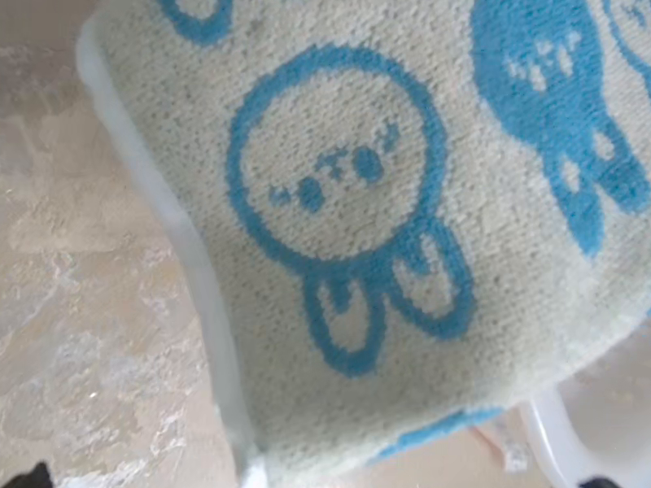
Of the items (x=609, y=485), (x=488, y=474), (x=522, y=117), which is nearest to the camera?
(x=609, y=485)

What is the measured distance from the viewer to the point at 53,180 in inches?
7.26

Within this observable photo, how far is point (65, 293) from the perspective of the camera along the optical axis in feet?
0.616

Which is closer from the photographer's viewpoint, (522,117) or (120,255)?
(522,117)

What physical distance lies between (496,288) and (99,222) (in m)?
0.141

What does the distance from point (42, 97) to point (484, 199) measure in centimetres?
15.1

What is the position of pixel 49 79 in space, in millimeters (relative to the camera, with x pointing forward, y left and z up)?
(183, 95, 53)

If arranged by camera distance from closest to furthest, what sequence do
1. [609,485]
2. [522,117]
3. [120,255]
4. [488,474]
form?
1. [609,485]
2. [522,117]
3. [120,255]
4. [488,474]

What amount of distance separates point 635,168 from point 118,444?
18.3 centimetres

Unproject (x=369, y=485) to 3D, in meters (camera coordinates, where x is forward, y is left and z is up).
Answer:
(0.251, -0.018, -0.099)

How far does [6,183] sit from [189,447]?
0.360ft

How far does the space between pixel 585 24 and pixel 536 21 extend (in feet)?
0.057

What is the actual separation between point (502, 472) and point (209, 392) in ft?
0.539

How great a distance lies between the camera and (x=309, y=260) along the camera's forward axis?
0.109m

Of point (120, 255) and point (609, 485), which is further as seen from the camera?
point (120, 255)

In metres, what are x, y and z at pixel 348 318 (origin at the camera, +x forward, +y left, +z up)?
(0.110, -0.004, -0.013)

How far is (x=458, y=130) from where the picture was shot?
0.113m

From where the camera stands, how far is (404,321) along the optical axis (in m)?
0.111

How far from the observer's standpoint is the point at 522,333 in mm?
113

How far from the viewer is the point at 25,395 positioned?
0.183 meters

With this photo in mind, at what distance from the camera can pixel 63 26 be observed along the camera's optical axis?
18.4cm

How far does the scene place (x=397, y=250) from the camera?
0.362ft

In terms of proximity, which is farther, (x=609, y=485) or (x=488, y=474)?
(x=488, y=474)
